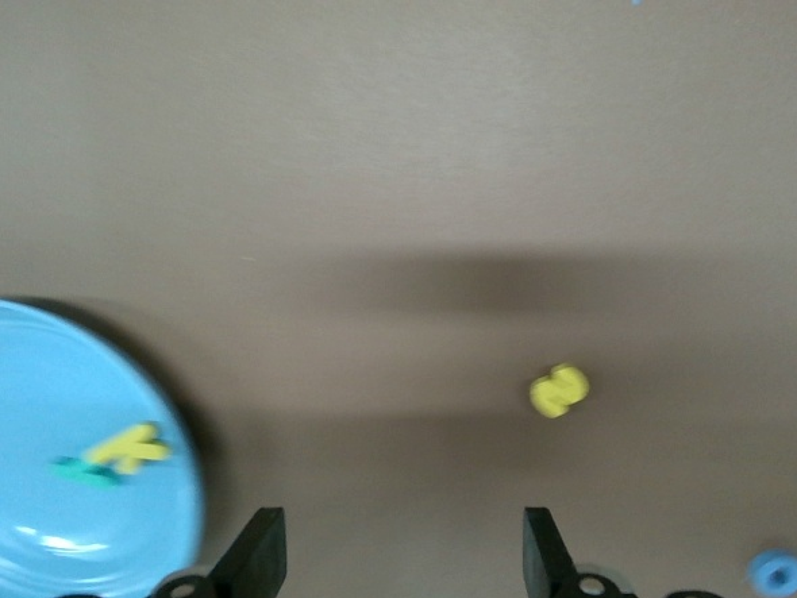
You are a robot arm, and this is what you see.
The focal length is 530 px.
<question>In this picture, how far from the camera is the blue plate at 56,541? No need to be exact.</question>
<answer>12 inches from the camera.</answer>
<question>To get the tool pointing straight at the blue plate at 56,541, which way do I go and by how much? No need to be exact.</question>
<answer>Move the gripper 8 inches left and 3 inches down.</answer>
